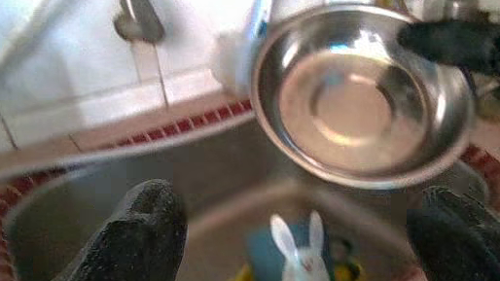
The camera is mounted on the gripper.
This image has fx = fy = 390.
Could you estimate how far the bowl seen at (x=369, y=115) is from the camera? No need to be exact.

28 cm.

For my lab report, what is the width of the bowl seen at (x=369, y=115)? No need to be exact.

Just about 15 cm.

